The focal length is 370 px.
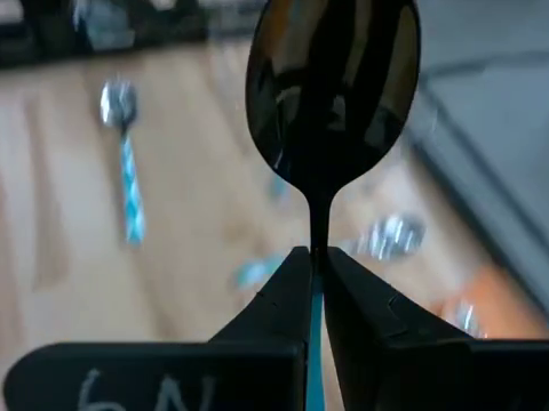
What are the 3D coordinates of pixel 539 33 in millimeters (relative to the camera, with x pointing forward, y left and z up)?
(2358, -1753, 1138)

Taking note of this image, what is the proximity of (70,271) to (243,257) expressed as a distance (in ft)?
0.509

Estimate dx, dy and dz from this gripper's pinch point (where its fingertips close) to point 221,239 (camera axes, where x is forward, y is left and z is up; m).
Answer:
(0.267, 0.067, -0.016)

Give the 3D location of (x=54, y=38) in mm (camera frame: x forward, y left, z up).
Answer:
(446, 261, 199)

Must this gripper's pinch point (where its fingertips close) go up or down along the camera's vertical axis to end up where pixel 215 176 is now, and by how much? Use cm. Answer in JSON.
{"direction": "up", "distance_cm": 5.0}

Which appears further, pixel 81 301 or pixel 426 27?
pixel 426 27

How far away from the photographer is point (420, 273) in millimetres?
390

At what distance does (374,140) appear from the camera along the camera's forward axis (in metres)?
0.097

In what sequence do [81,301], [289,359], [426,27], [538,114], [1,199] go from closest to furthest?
1. [289,359]
2. [81,301]
3. [1,199]
4. [538,114]
5. [426,27]

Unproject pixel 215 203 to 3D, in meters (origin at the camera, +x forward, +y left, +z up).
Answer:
(0.395, 0.062, 0.002)

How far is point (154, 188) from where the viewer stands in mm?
393

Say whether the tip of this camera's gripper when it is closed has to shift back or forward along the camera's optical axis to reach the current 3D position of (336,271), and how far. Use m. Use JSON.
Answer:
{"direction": "back", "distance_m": 0.021}

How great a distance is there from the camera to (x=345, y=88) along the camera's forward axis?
9.1 cm

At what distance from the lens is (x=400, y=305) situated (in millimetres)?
70

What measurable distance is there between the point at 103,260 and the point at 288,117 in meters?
0.308

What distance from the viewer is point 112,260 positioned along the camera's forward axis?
34.9 cm

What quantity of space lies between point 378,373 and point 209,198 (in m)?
0.347

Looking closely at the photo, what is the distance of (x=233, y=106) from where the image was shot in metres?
0.470

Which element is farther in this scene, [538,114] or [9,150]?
[538,114]

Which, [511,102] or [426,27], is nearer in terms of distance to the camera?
[511,102]

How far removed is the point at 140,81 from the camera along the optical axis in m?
0.467

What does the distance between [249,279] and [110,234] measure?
0.140 m

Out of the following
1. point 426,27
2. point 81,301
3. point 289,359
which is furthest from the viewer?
point 426,27

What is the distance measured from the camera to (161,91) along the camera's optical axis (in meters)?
0.464

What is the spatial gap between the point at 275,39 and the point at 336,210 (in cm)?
33.5

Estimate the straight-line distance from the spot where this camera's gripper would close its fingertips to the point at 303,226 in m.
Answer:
0.290

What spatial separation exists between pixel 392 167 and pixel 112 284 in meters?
0.339
